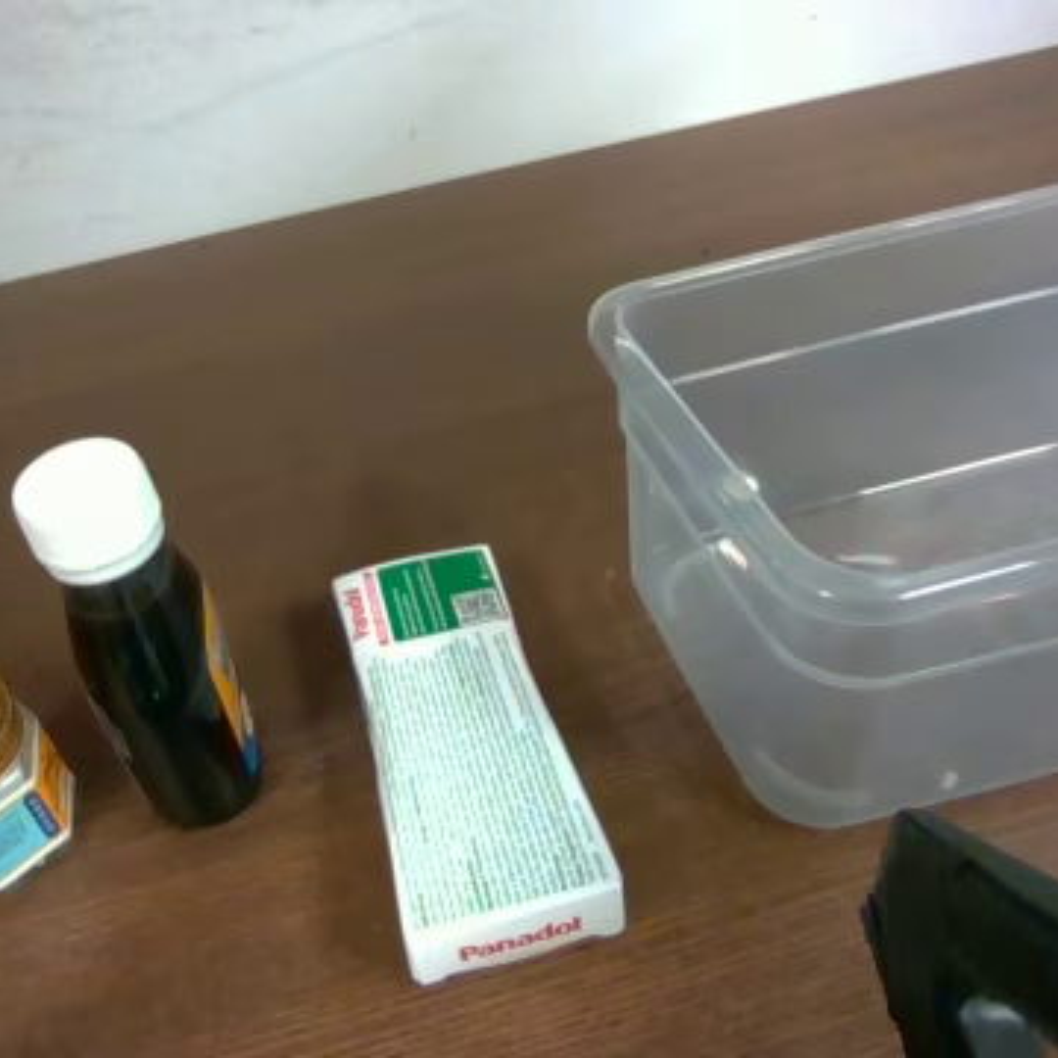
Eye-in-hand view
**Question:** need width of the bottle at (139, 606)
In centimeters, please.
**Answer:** 3.5 centimeters.

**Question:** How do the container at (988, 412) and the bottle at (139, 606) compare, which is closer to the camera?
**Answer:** The bottle.

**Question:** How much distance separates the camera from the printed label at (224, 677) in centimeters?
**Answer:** 25.2 centimeters.

